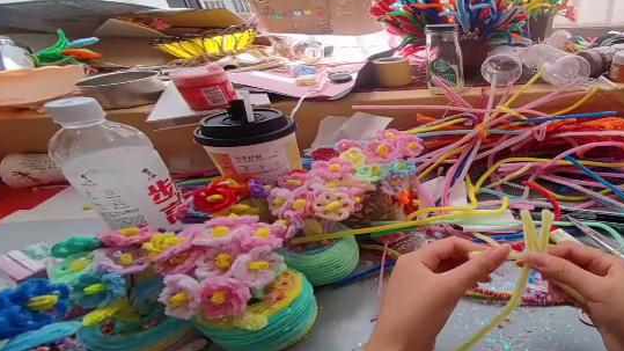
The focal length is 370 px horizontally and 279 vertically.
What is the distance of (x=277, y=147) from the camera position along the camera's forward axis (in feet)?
1.33

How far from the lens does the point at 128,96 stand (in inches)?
26.68

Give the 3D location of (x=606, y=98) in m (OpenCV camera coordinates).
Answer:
(0.414, -0.150, 0.420)

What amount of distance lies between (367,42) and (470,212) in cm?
67.8

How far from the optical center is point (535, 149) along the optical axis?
43.9 centimetres

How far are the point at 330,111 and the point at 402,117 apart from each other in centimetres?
11.4

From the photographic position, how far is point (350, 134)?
54.4cm

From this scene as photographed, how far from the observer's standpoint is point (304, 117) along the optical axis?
587mm

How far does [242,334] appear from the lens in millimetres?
309

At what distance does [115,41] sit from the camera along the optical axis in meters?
1.08

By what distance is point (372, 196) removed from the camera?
1.307 feet

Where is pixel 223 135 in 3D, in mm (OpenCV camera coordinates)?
(-76, -53, 409)

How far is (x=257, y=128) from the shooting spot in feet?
1.34

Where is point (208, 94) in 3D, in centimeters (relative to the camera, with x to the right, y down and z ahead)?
(-11.5, -13.5, 52.9)

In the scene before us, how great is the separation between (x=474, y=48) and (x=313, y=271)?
0.52 m
